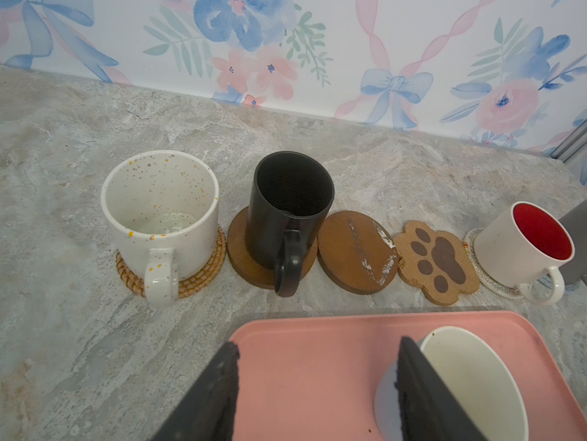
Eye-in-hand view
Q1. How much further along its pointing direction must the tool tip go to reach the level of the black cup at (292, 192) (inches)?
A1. Close to 9.2in.

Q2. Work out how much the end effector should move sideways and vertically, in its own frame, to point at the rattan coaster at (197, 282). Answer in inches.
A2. You'd move 4.7in to the left and 5.1in down.

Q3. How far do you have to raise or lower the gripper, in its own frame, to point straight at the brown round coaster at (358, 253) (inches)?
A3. It's 5.8in down in the gripper's frame.

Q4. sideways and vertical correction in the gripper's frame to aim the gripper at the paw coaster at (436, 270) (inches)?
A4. Go 6.5in to the right and 7.1in down.

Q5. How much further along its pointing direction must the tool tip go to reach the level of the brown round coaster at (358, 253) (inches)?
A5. Close to 9.0in.

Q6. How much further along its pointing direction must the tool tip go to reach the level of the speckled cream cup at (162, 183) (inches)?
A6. Close to 7.8in.

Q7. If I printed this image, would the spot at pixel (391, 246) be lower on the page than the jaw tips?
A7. No.

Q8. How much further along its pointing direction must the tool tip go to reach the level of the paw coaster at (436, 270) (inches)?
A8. Close to 9.4in.

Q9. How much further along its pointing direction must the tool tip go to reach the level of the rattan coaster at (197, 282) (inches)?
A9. Close to 6.4in.

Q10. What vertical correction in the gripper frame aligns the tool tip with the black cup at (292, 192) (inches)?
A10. It's 2.7in down.

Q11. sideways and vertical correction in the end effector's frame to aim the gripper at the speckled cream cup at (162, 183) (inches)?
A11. You'd move 5.9in to the left and 1.6in down.

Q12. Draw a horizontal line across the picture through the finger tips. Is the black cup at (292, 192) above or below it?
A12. In the picture, the black cup at (292, 192) is above the finger tips.

